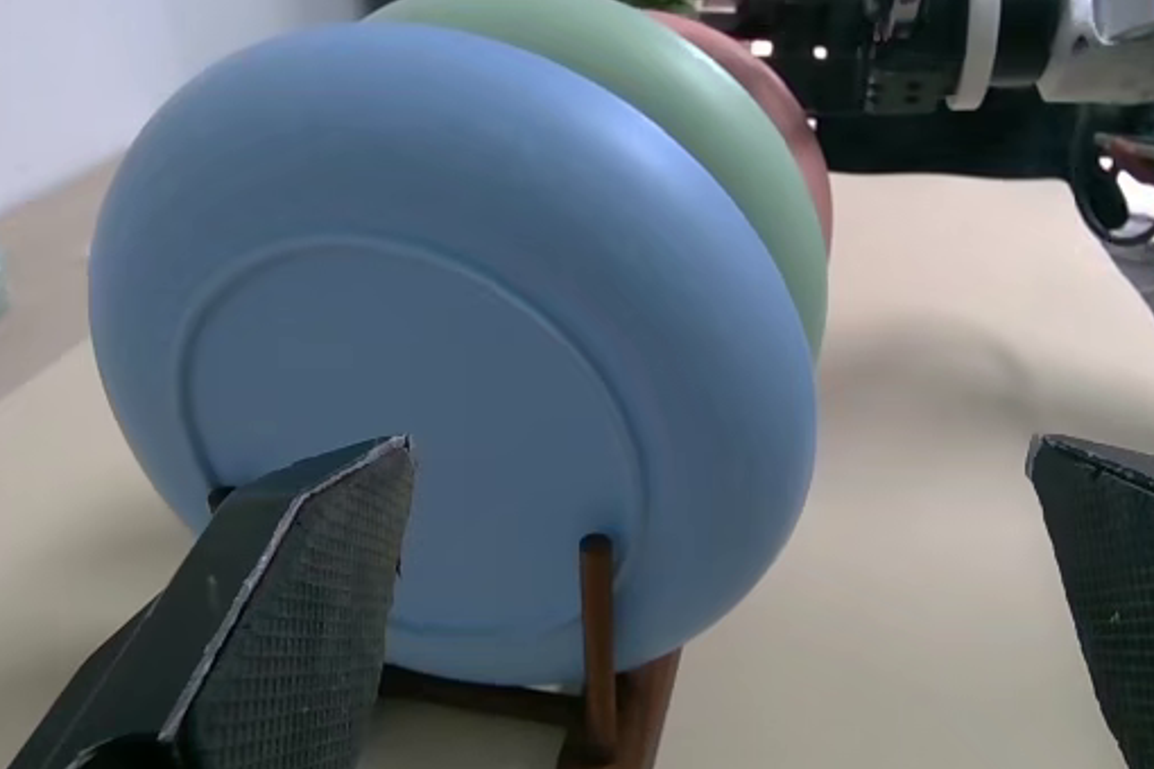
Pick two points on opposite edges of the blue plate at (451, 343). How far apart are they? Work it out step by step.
Physical size: about 17.2 cm
Edges: (141, 136), (772, 557)
Size in pixels = sqrt((772 - 141)^2 + (557 - 136)^2) = 759 px
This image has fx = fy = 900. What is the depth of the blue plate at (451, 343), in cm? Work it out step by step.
Depth = focal length * physical size / size in pixels = 900 * 17.2 / 759 = 20.4 cm
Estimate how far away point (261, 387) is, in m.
0.21
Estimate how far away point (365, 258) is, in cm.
18.1
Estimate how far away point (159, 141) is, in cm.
19.0
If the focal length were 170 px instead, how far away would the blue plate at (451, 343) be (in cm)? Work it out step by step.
Depth = focal length * physical size / size in pixels = 170 * 17.2 / 759 = 3.9 cm
